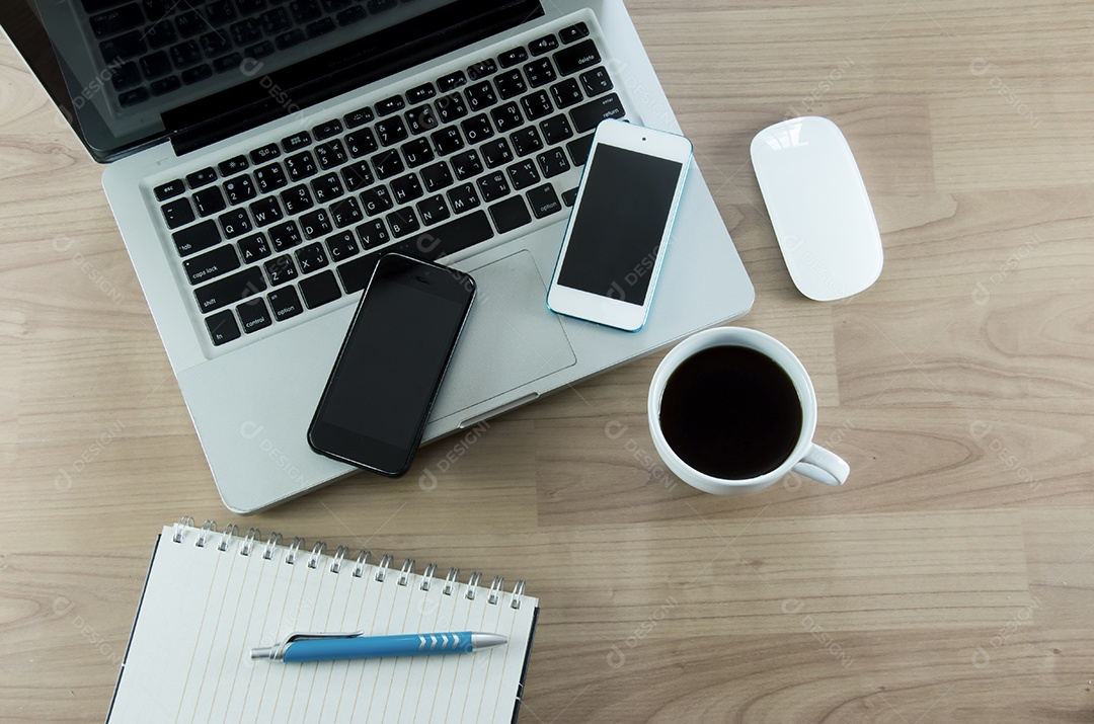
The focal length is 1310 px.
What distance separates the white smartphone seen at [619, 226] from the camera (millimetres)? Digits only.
771
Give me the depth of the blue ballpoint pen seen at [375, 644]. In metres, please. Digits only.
0.729
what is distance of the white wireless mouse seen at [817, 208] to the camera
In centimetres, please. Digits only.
79.5
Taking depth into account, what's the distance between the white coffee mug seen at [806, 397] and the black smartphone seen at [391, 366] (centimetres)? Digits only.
23.7
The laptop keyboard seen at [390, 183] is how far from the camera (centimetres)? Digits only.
77.7
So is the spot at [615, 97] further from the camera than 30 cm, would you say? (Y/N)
Y
